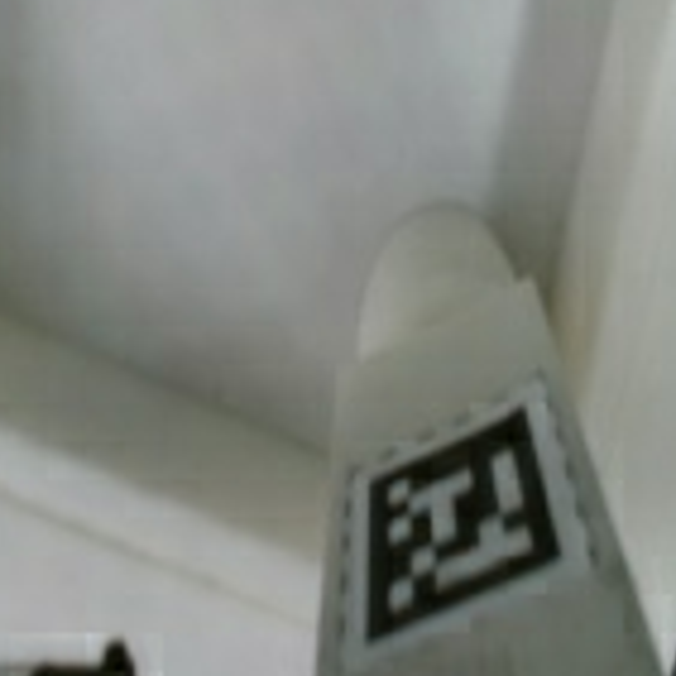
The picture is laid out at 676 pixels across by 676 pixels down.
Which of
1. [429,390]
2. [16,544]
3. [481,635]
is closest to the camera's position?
[481,635]

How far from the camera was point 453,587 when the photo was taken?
0.077 meters

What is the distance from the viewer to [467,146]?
0.467 feet

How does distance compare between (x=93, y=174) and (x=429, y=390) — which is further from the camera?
(x=93, y=174)

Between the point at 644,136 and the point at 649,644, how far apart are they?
6.5cm

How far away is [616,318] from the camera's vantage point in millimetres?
120

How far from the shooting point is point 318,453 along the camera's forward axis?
0.155 meters

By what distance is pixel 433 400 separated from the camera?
9.9 cm

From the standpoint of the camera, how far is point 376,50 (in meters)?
0.139

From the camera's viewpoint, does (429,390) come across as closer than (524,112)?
Yes

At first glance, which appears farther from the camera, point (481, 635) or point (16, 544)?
point (16, 544)

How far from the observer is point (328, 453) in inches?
6.10

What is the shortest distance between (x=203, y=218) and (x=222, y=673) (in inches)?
1.87

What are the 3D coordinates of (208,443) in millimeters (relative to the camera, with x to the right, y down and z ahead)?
(-24, 11, 146)

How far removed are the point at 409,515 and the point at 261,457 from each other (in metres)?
0.065

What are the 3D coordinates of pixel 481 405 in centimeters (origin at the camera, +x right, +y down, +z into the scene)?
(1.8, 0.5, 9.5)

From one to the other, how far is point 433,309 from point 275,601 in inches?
1.62

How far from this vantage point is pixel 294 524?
137 mm

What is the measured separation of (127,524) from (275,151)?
0.046m

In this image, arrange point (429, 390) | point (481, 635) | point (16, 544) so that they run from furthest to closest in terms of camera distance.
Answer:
point (16, 544) → point (429, 390) → point (481, 635)

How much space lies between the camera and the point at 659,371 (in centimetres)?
12.2

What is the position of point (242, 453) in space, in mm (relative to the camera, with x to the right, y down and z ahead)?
(-18, 12, 147)
